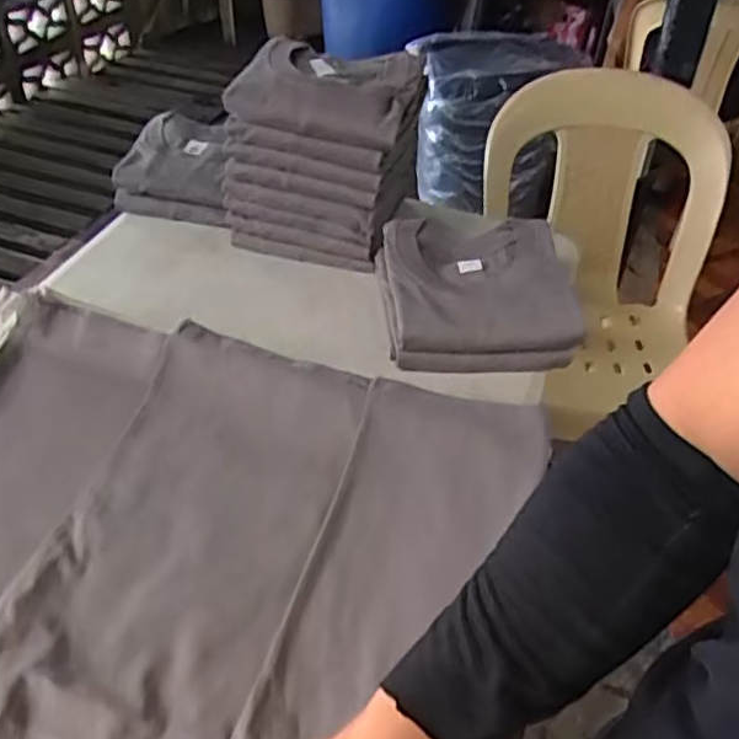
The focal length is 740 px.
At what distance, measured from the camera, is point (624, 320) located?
1.497 m

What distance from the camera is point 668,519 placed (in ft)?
1.165

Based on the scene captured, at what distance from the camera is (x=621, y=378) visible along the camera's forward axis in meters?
1.377

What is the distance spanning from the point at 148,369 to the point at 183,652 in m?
0.290

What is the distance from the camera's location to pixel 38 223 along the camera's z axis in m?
2.661

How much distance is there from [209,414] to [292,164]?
0.364 meters

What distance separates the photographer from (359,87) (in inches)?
35.71

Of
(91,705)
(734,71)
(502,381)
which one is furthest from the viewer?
(734,71)

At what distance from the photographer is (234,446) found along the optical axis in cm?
65.8

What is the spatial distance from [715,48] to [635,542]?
6.875ft

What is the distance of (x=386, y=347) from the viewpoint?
34.43 inches

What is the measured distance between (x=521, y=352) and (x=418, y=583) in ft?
1.078

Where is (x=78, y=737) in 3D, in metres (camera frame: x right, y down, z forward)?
(-0.182, 0.230, 0.458)

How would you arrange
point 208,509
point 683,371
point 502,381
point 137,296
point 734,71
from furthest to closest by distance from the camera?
point 734,71
point 137,296
point 502,381
point 208,509
point 683,371

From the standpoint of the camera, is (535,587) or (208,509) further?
(208,509)

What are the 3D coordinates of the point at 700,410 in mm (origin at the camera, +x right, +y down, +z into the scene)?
(146, 18, 329)

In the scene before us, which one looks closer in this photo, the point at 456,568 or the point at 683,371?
the point at 683,371

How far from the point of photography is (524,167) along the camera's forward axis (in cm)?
236.6

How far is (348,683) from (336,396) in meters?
0.257

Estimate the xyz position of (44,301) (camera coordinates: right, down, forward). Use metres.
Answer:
(-0.319, -0.066, 0.725)

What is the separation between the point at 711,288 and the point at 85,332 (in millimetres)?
2114

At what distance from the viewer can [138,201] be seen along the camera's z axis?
1.011 metres

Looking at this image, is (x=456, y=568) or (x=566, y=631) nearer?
(x=566, y=631)
